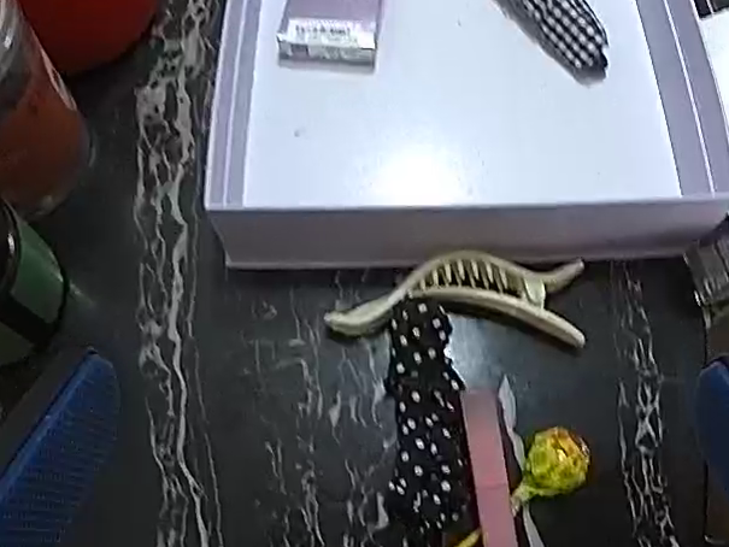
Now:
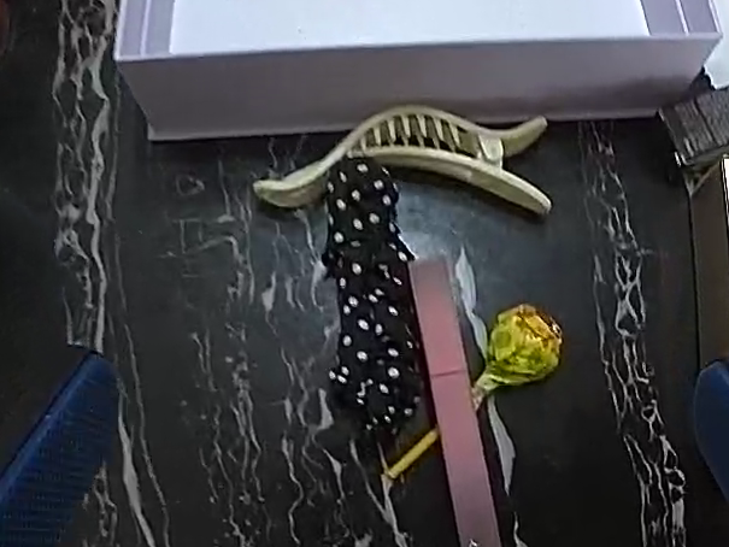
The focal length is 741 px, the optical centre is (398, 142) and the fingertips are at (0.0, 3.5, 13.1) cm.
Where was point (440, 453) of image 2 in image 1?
out of view
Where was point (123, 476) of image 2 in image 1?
out of view
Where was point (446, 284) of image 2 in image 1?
[492, 411]
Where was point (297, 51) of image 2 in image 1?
[364, 205]
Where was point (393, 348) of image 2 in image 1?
[445, 465]
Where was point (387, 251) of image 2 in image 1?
[441, 380]
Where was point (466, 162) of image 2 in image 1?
[512, 302]
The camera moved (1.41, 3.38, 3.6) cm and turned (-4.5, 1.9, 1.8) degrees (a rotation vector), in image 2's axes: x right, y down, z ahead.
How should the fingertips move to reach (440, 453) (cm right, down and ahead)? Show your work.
Match in image 1: out of view, so can't triangulate
Estimated depth ≈ 24.2 cm
Right of the camera ≈ 1.5 cm
Down from the camera ≈ 10.8 cm
From the fingertips = (right, down, depth) - fingertips = (1.5, 10.8, 24.2) - (0.0, 3.5, 13.1) = (1.5, 7.3, 11.1) cm
Would closing now pinch that exact spot? no
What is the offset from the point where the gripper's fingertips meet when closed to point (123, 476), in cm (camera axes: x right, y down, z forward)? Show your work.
Match in image 1: out of view, so can't triangulate
Estimated depth ≈ 23.3 cm
Right of the camera ≈ -9.9 cm
Down from the camera ≈ 11.9 cm
From the fingertips = (right, down, depth) - fingertips = (-9.9, 11.9, 23.3) - (0.0, 3.5, 13.1) = (-9.9, 8.4, 10.2) cm
Would closing now pinch that exact spot? no
